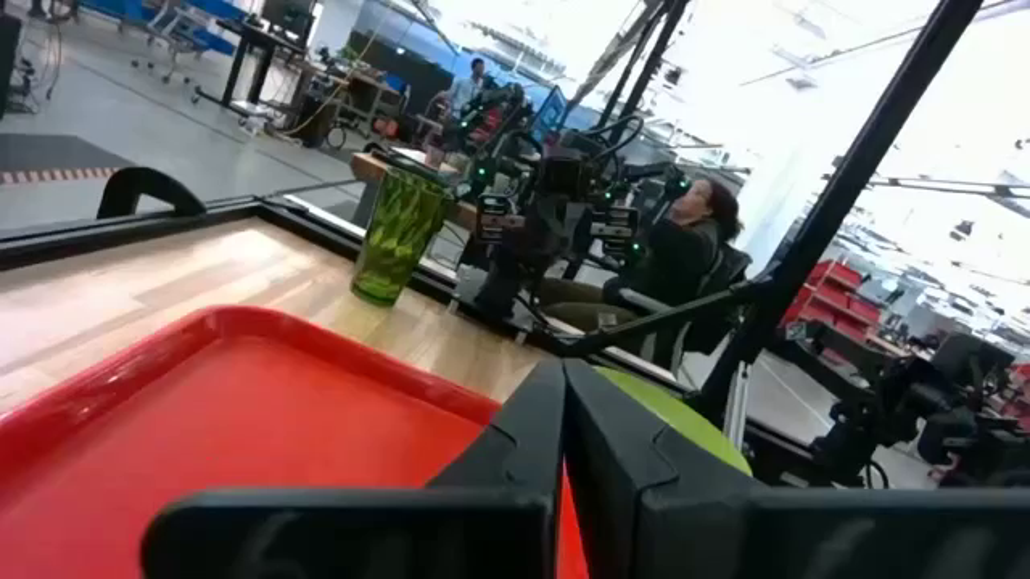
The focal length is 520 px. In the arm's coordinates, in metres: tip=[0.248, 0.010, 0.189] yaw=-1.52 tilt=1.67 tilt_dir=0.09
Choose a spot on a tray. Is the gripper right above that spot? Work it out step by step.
Tray: at (245, 401)
Spot straight below the gripper: below the image
Error right in the image ~ -0.140 m
Error up in the image ~ 0.245 m
Image right, in the arm's axes = (cos(yaw), sin(yaw)) = (cos(-1.52), sin(-1.52)) = (0.051, -0.999)
Image up, in the arm's axes = (-sin(yaw), cos(yaw)) = (0.999, 0.051)
Move = error right * image right + error up * image up = -0.140 * (0.051, -0.999) + 0.245 * (0.999, 0.051) = (0.238, 0.152) m
Target = tip + move = (0.248, 0.010) + (0.238, 0.152) = (0.486, 0.162) m
Distance to move = sqrt(0.238**2 + 0.152**2) = 0.282 m
Lined up (within 0.02 m)? 0.282 >= 0.02, so no
